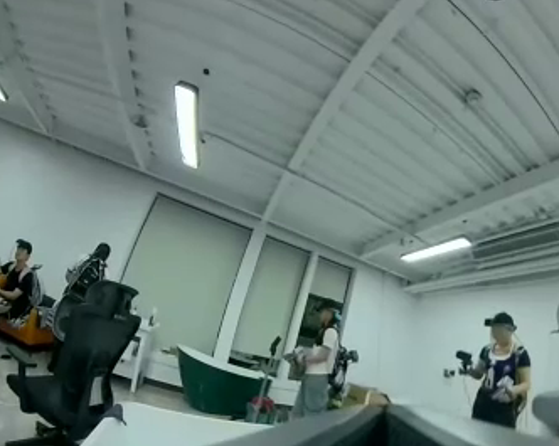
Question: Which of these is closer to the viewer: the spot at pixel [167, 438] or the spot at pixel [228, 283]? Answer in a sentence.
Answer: It looks like the spot at pixel [167, 438] is nearer.

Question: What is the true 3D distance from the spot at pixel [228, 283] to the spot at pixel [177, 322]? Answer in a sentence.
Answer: It comes to 0.88 meters.

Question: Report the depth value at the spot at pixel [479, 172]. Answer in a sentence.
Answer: The camera is 1.84 meters from the spot at pixel [479, 172].

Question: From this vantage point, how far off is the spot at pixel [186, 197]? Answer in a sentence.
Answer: It's roughly 4.04 meters from the lens.

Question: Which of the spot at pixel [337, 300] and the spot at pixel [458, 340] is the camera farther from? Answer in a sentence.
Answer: The spot at pixel [337, 300] lies farther out.

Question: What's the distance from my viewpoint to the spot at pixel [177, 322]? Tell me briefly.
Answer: 3.46 meters, roughly.

